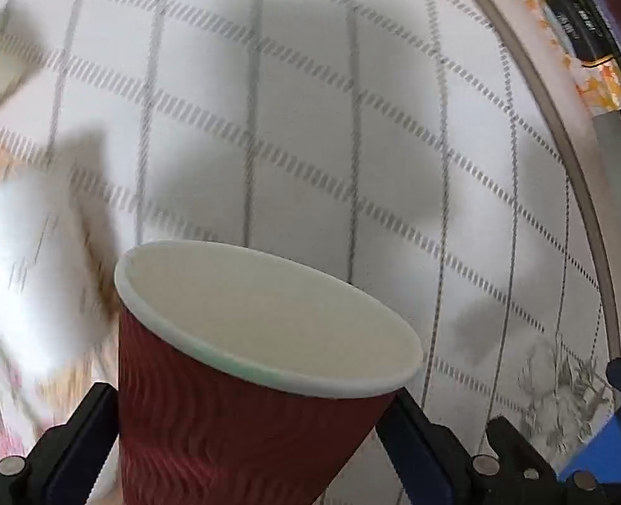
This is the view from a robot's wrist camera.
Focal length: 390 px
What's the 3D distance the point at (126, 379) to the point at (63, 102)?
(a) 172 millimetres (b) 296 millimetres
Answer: a
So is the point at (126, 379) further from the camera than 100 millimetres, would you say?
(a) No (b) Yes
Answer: a
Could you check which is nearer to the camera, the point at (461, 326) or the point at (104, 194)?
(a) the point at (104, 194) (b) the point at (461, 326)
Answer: a
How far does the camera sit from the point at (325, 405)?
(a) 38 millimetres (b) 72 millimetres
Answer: b
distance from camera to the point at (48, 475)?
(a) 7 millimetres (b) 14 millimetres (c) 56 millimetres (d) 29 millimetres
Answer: c
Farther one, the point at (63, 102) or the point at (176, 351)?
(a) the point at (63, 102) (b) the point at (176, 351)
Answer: a
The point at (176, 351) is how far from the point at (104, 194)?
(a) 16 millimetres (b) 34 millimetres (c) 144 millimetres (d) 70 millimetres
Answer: c
